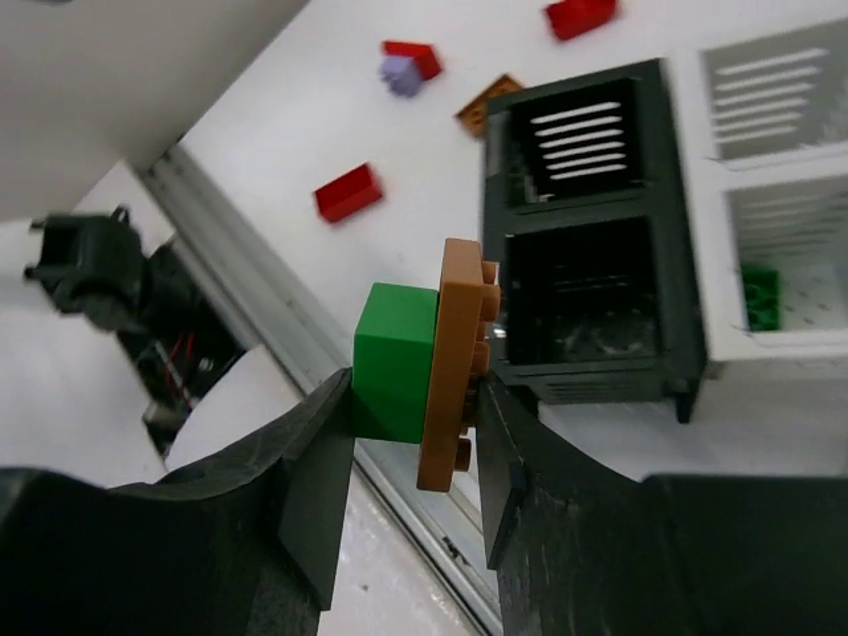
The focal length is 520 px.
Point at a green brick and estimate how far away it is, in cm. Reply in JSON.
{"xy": [395, 330], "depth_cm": 12.6}
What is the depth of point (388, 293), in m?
0.145
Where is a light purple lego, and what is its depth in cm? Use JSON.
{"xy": [399, 72], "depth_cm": 51.0}
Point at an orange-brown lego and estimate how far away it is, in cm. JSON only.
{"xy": [469, 294], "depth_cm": 11.8}
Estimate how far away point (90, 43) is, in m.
0.600
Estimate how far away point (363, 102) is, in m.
0.558
